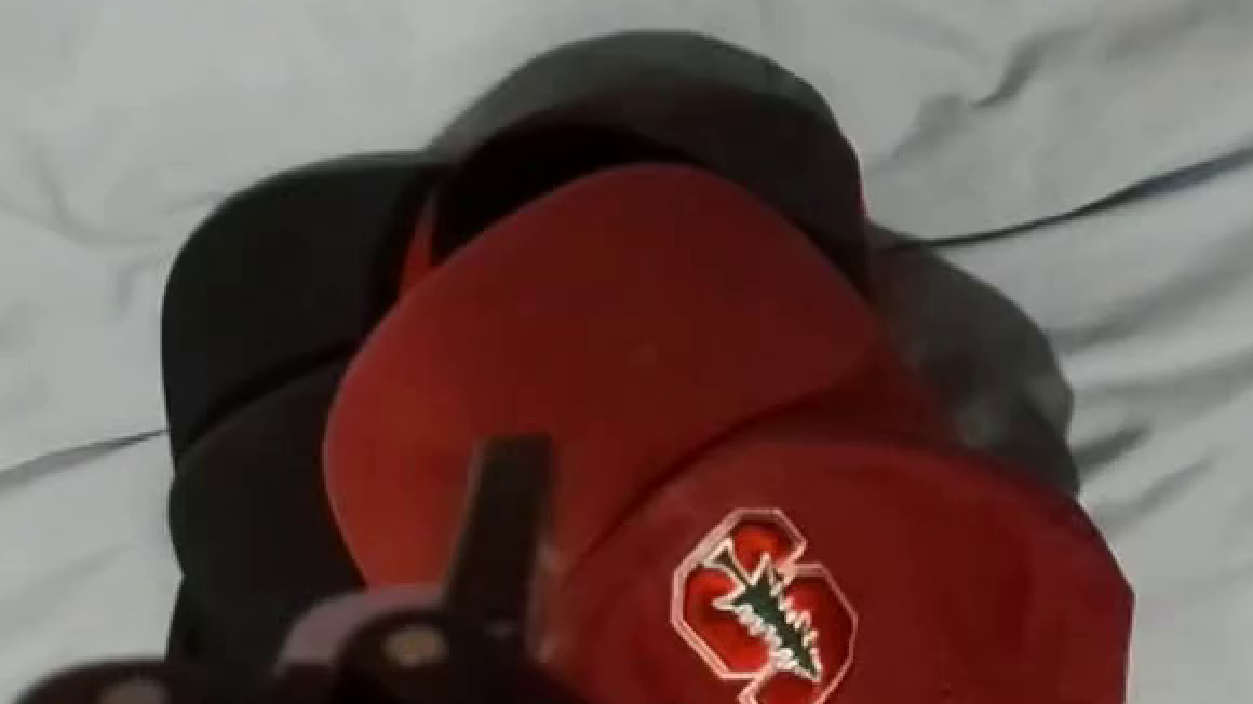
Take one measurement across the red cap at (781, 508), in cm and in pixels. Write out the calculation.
Real size ≈ 19.3 cm
Edge pixels: (401, 300), (1121, 695)
Size in pixels = √((1121 - 401)² + (695 - 300)²) = 821 px
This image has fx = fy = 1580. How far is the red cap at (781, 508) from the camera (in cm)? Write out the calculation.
Distance = focal length × real size / size in pixels = 1580 × 19.3 / 821 = 37.1 cm
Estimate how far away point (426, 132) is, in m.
0.469
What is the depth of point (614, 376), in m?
0.368
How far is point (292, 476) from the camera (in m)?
0.463
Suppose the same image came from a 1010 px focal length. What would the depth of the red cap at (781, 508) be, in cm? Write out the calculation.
Distance = focal length × real size / size in pixels = 1010 × 19.3 / 821 = 23.7 cm
